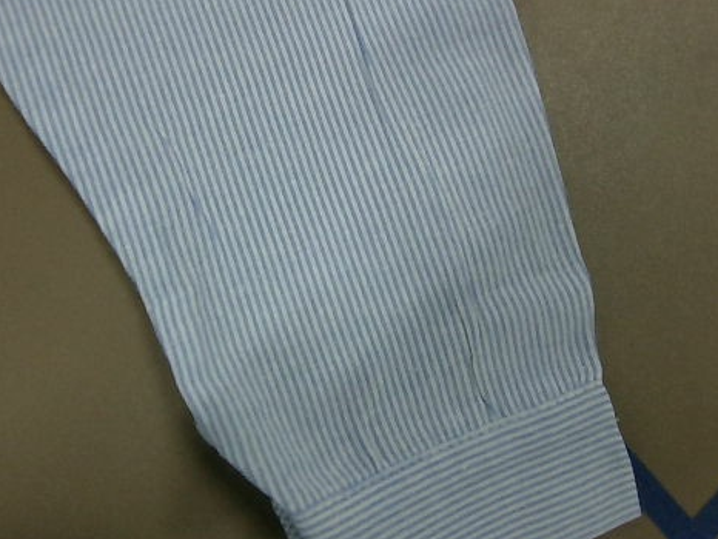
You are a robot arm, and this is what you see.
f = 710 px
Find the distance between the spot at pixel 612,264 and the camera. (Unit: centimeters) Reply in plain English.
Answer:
That's 23.1 cm.
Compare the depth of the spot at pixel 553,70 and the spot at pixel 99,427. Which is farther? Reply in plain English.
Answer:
The more distant is the spot at pixel 553,70.
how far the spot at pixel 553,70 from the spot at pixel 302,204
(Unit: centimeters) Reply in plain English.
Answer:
About 9.5 cm, straight-line.
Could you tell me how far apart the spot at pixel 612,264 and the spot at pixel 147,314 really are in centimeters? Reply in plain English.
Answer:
Around 14.6 cm.
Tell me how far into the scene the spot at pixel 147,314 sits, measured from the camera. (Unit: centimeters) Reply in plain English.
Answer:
Looks like 20.6 cm.
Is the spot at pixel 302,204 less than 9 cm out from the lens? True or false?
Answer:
false
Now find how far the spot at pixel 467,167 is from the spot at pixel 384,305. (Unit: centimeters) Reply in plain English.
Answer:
My estimate is 5.1 cm.
